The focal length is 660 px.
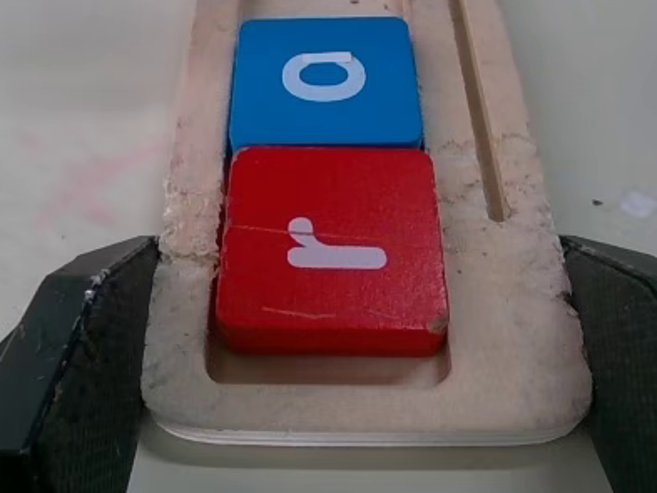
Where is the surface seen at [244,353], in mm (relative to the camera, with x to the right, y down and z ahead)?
(-12, 15, 93)

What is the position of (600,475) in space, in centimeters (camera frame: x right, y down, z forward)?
(3.4, 2.9, 8.6)

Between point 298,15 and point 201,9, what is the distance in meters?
0.02

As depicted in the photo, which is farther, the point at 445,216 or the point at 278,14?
the point at 278,14

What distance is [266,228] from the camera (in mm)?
96

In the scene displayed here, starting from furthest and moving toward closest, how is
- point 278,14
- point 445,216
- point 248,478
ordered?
point 278,14 > point 445,216 > point 248,478

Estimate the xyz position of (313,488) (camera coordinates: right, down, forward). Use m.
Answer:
(-0.002, 0.030, 0.085)

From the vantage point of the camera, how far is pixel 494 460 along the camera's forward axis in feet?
0.28

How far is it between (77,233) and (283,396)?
0.04 metres

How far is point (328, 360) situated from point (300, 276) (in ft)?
0.04

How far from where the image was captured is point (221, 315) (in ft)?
0.29

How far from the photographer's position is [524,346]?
0.303 feet

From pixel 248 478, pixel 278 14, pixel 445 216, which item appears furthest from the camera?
pixel 278 14

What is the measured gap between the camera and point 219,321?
0.294 ft

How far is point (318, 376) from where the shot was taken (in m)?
0.09

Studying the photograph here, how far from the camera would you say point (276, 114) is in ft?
0.36

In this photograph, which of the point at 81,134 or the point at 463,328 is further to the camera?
the point at 81,134

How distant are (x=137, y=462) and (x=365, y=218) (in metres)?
0.04

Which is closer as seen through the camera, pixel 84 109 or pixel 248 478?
pixel 248 478

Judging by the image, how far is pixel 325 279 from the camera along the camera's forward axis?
0.304 feet

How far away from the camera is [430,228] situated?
9.7 cm

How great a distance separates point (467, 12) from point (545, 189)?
0.04m
